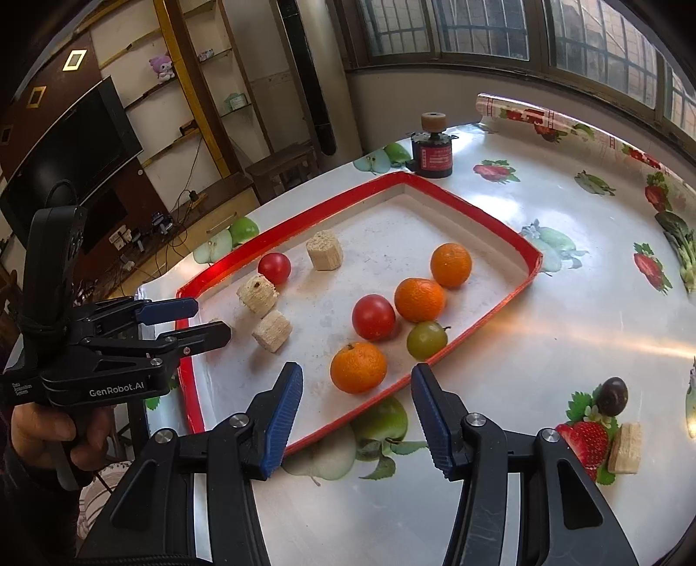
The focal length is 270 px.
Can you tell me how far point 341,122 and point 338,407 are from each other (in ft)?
6.444

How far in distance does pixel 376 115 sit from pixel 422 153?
175.4cm

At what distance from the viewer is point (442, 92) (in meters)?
1.121

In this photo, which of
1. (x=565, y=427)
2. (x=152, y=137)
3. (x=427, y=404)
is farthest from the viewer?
(x=152, y=137)

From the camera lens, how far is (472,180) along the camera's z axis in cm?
31.9

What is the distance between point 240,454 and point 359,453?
0.108 metres

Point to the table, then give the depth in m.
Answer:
[544, 348], 0.163 m

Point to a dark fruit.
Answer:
(612, 395)

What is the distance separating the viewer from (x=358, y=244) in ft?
0.882

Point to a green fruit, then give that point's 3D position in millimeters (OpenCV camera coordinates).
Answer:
(426,340), at (47, 26, 168)

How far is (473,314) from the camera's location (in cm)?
19.4

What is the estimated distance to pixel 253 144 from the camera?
166.2 cm

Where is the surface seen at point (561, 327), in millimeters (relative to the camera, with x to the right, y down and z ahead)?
(167, 22, 169)

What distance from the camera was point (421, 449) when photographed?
0.144 m

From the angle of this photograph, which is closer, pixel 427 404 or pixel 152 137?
pixel 427 404

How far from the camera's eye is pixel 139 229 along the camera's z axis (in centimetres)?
142.0

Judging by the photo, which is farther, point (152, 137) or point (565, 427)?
point (152, 137)

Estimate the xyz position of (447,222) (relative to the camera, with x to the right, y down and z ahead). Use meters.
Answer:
(0.100, -0.083, 0.267)

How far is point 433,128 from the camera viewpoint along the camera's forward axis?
28.4cm

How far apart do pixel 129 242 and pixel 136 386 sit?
2.063 meters
